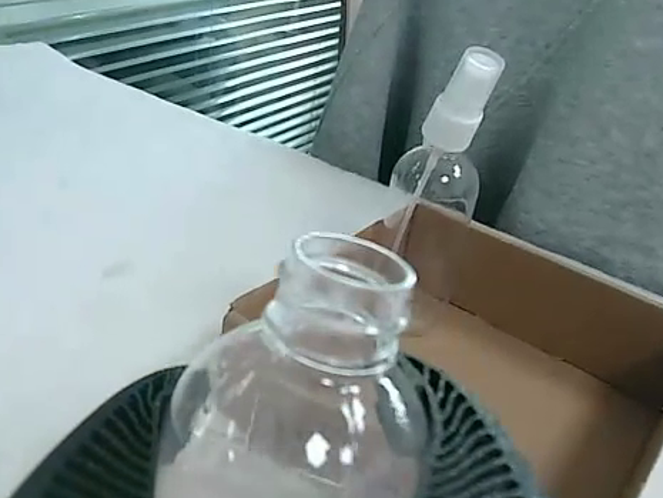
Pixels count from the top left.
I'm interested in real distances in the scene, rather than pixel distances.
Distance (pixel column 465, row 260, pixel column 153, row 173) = 248 mm.
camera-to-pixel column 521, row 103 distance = 511 mm.
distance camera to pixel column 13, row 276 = 373 mm.
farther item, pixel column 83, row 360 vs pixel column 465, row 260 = Pixel column 465, row 260.
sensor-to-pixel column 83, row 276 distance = 382 mm.
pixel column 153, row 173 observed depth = 498 mm.
